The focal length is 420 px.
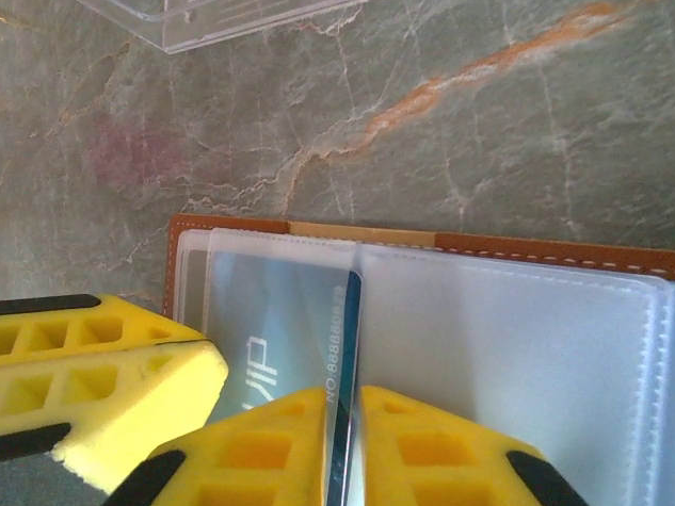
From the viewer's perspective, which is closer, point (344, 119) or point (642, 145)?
point (642, 145)

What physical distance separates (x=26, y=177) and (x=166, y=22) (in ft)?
0.533

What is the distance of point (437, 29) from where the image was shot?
8.8 cm

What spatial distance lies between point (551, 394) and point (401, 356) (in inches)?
1.13

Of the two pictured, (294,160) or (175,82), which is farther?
(175,82)

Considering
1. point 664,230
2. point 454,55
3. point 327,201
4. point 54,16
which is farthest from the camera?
point 54,16

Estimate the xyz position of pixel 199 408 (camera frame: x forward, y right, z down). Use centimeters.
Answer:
(10.8, -3.6, 4.0)

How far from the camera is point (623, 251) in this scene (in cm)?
6.8

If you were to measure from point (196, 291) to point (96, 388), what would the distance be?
4.0 centimetres

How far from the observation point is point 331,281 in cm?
9.7

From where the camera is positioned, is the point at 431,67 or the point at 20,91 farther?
the point at 20,91

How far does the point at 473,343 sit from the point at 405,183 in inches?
1.50

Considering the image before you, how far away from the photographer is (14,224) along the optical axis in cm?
26.4

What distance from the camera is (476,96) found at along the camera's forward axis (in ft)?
0.275

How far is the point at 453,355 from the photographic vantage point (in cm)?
8.0

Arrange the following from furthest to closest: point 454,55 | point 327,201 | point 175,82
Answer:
1. point 175,82
2. point 327,201
3. point 454,55

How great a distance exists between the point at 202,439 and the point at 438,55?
0.087 meters

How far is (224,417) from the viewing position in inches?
4.77

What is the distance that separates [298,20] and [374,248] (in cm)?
6.9

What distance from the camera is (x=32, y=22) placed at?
234 mm

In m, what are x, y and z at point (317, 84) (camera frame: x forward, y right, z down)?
(0.109, -0.005, -0.044)

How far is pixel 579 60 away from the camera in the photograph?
72 mm

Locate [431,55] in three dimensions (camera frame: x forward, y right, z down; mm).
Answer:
(90, 20, -43)
